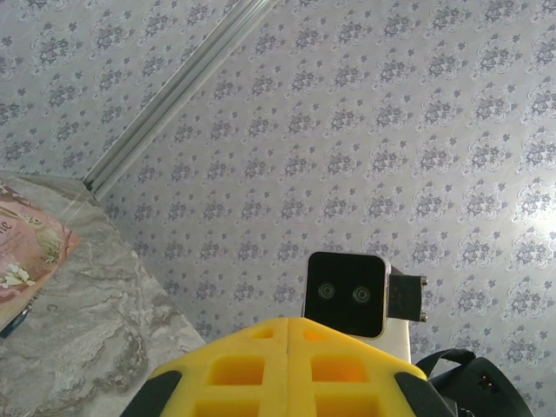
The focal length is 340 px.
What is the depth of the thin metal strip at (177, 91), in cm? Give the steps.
Real size ≈ 5.1 cm
Opposite edges: (168, 83), (186, 99)
Size in the image = √((186 − 168)² + (99 − 83)²) = 24 px
Depth = focal length × real size / size in the image = 340 × 5.1 / 24 = 72.2 cm
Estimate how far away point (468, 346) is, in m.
0.617
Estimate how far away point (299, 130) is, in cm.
69.7
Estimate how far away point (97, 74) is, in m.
0.593
